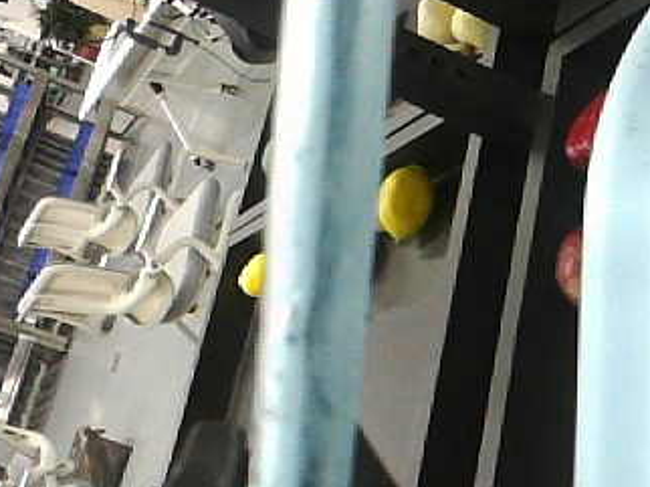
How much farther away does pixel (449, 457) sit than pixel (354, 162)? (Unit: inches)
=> Approximately 30.2 in.
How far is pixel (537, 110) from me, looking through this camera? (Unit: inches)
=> Approximately 34.8 in.
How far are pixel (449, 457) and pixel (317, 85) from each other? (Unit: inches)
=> Approximately 31.4 in.
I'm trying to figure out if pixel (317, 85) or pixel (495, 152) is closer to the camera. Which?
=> Pixel (317, 85).
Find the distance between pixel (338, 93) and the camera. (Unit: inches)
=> Approximately 3.2 in.
